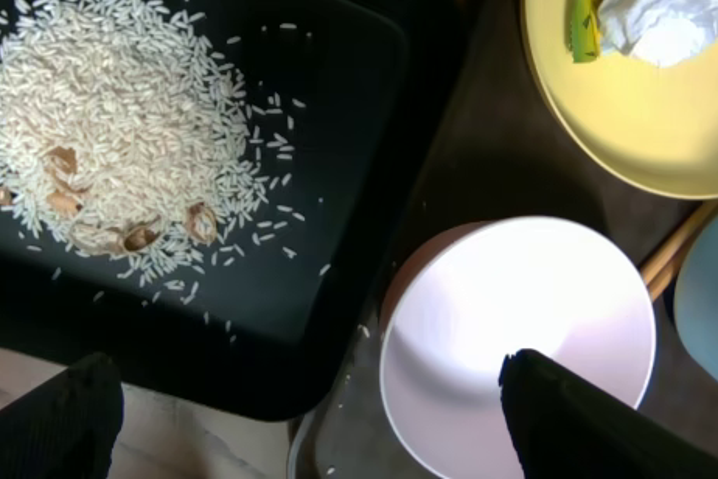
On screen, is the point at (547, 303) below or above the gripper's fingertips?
The point at (547, 303) appears above the gripper's fingertips in the frame.

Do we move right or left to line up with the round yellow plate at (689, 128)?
Right!

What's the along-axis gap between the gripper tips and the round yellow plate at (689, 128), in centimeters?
16.7 centimeters in the pointing direction.

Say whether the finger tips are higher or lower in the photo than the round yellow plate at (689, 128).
The finger tips are lower in the photo.

